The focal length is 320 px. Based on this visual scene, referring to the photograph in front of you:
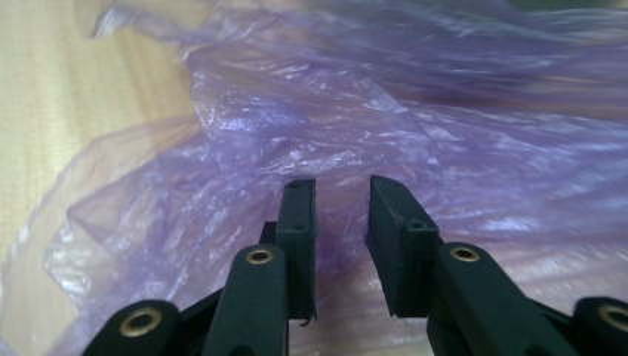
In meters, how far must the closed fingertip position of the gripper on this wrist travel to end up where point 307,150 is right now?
0.04

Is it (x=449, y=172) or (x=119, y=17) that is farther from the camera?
(x=119, y=17)

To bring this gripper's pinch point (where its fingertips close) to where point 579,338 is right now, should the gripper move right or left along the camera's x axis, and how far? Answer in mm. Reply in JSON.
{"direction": "right", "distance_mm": 38}

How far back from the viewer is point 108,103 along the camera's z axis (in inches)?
5.94

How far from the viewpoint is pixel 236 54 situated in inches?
6.92

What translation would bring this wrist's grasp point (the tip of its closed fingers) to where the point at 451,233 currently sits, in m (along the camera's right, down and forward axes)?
(0.045, 0.015, 0.014)

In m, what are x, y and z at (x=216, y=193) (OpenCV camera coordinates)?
(-0.038, 0.006, 0.126)

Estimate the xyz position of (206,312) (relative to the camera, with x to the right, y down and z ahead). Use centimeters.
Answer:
(-2.1, 2.7, 6.5)

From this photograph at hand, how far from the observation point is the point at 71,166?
0.438 feet

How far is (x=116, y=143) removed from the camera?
0.436 feet

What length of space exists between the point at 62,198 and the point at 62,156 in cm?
2.6

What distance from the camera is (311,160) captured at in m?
0.14

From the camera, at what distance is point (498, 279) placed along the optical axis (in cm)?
6.1

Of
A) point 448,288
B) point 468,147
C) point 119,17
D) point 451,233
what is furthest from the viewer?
point 119,17

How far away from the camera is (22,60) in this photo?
16.3 centimetres

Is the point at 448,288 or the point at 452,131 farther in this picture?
the point at 452,131

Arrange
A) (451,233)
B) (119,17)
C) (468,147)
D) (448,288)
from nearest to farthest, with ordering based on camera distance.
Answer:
(448,288) → (451,233) → (468,147) → (119,17)

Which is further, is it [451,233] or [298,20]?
[298,20]

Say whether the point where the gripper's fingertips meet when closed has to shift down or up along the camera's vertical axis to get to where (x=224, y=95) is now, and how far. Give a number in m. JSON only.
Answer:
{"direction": "up", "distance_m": 0.047}

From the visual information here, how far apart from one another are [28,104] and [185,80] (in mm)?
70

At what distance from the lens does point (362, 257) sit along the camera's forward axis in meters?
0.12

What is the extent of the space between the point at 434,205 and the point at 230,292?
0.327ft

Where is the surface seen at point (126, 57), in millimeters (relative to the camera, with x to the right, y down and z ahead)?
(-98, -64, 168)

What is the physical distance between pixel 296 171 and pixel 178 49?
3.99 inches

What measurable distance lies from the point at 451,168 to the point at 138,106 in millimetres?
148

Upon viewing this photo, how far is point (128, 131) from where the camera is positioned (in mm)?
140

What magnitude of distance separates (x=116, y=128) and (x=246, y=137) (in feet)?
0.20
